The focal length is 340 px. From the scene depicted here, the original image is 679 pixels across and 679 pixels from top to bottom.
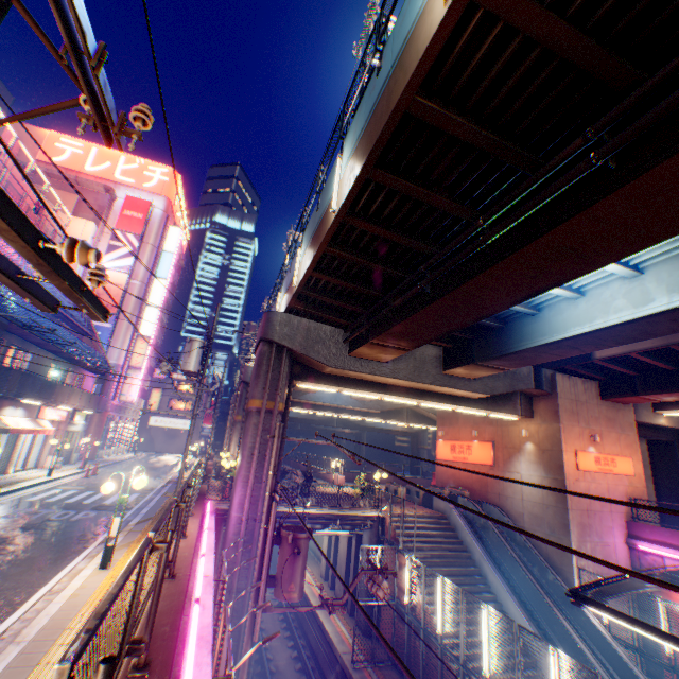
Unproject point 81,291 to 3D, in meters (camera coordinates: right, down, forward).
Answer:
(-1.46, -0.27, 1.91)

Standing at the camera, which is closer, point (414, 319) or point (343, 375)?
point (414, 319)

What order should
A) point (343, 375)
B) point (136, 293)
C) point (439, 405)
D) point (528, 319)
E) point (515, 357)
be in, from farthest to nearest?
point (136, 293), point (439, 405), point (343, 375), point (515, 357), point (528, 319)

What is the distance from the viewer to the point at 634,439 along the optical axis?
69.8ft

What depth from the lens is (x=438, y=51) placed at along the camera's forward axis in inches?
205

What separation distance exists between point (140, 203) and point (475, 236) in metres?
40.0

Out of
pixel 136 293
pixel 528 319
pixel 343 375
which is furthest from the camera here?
pixel 136 293

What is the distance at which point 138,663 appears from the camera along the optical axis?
3555 millimetres

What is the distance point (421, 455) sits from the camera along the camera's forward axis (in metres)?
56.6

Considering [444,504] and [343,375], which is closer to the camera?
[343,375]

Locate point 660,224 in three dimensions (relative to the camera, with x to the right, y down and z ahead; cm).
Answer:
(582, -209, 615)

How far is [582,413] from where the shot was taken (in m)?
20.4

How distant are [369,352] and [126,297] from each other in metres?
30.6

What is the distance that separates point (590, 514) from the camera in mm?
18672

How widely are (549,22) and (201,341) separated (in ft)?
51.8

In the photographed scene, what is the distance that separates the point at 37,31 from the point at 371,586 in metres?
12.1

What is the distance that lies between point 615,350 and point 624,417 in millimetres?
6997

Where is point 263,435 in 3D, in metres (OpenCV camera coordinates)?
(-3.38, 4.28, 15.12)

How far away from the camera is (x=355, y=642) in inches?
689

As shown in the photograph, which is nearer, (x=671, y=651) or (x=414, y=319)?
(x=414, y=319)

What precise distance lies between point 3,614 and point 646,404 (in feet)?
105

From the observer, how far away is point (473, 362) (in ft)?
52.7

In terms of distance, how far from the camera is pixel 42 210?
90.5ft
